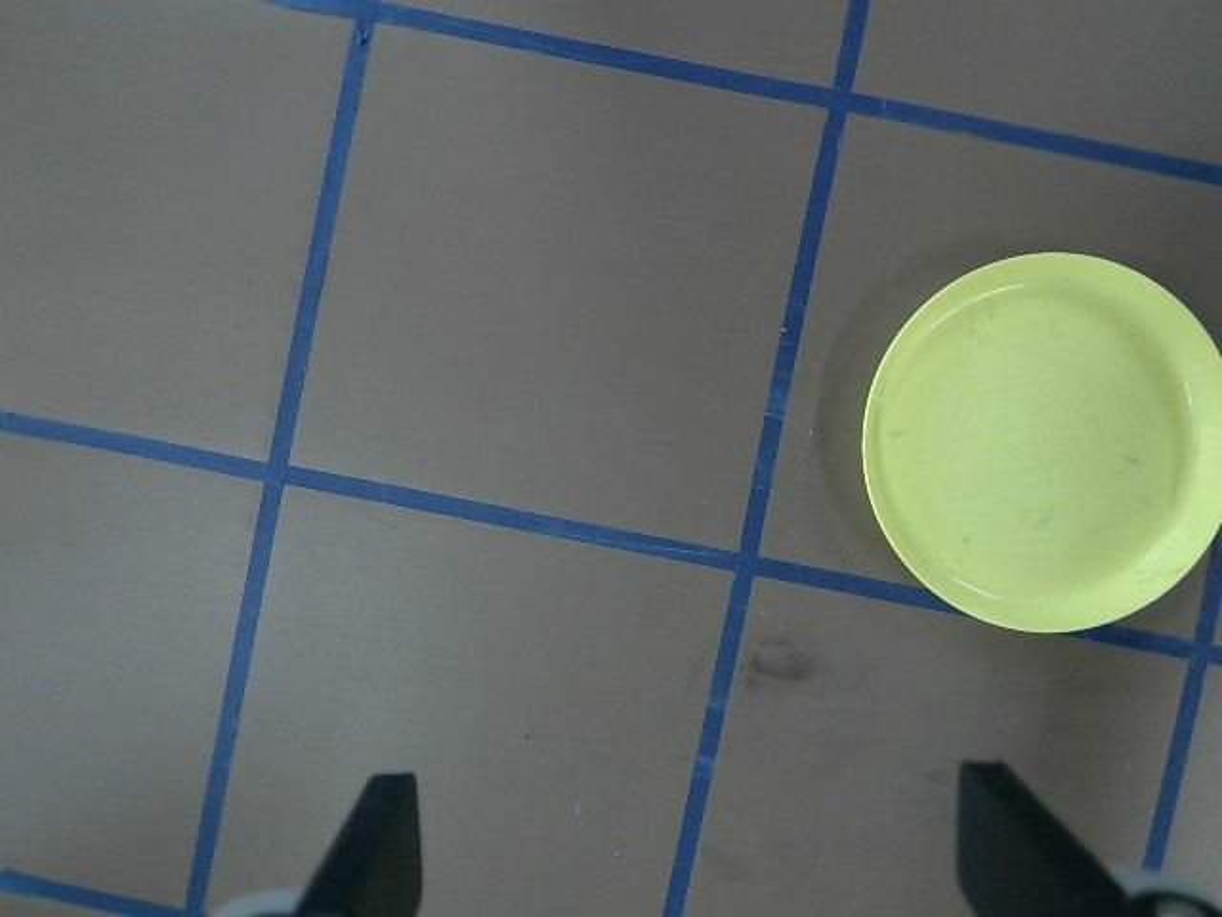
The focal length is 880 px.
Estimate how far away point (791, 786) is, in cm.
45.4
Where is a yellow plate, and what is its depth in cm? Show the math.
Position in the image: (1041, 444)
Endpoints: (1042, 255), (1042, 631)
Size in pixels = 631 − 255 = 376 px
Physical size ≈ 18.6 cm
Depth = focal length × physical size / size in pixels = 880 × 18.6 / 376 = 43.5 cm
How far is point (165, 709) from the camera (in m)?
0.453
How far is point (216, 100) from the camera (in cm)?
44.3
